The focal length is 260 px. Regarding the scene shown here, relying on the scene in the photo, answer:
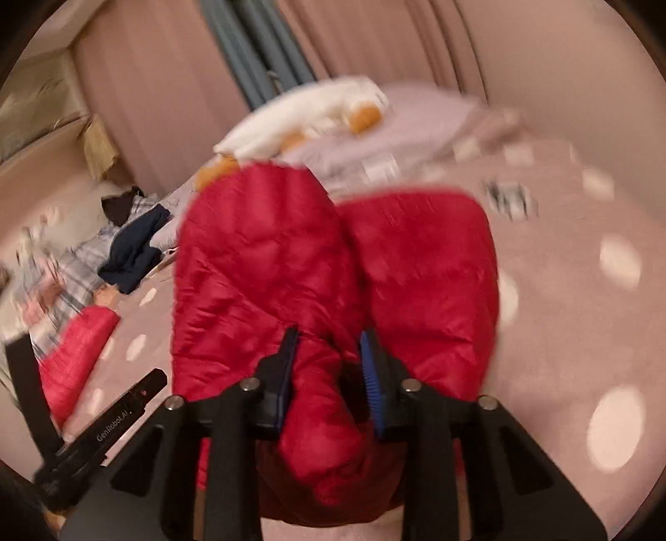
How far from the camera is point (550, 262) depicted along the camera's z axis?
0.200 meters

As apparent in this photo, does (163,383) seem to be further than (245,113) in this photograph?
No

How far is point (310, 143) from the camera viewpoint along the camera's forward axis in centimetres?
57.2

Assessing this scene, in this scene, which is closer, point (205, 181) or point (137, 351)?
point (137, 351)

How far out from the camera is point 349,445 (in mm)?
68

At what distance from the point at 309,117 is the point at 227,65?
0.846 m

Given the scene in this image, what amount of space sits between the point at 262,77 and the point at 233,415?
139.2 centimetres

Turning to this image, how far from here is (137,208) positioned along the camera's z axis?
1090mm

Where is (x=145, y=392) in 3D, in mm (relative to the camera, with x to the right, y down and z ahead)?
(-166, 106, 161)

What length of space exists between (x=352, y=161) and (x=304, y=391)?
49.8 centimetres

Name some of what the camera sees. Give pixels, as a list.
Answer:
- jacket [333,265]

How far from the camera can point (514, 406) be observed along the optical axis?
0.445ft

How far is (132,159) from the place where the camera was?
117.7 cm

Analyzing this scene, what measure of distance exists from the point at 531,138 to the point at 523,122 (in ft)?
0.130

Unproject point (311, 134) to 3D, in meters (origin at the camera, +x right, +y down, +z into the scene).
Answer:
(-0.061, -0.378, 0.627)

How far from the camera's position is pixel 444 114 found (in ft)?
1.723

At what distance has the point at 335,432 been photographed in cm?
7.0

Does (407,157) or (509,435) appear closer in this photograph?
(509,435)
